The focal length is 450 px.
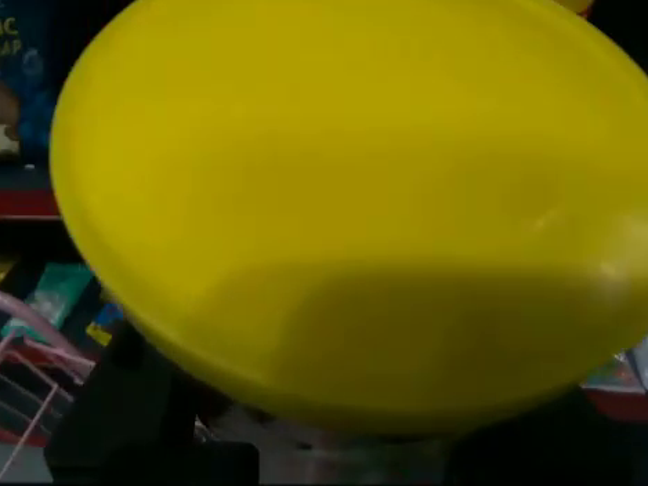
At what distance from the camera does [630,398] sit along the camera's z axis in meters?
0.76

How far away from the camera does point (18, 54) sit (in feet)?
1.80

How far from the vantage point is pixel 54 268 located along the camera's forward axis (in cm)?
96.0

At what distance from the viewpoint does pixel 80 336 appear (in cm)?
85.6

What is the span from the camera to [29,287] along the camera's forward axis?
94.3 cm

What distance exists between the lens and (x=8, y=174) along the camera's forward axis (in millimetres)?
584

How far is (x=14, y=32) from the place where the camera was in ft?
1.79

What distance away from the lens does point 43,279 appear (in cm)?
93.3

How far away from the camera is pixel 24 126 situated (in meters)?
0.55
